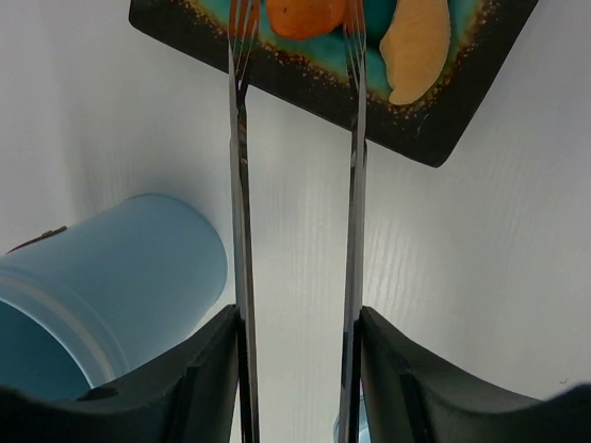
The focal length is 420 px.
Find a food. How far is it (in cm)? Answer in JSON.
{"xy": [413, 47], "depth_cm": 21.9}
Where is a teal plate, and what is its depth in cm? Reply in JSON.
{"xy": [300, 71], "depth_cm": 24.0}
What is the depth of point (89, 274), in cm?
20.2
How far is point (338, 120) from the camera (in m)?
0.243
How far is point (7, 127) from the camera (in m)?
0.310
